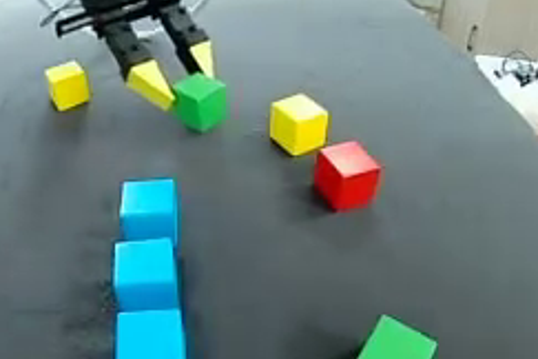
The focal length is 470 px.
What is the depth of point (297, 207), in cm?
30.1
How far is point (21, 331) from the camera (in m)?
0.243
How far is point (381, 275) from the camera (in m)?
0.261
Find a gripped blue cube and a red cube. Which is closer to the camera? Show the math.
Gripped blue cube: pixel (149, 335), depth ≈ 20.8 cm
Red cube: pixel (346, 171), depth ≈ 27.8 cm
Depths: 20.8 < 27.8
Closer: gripped blue cube
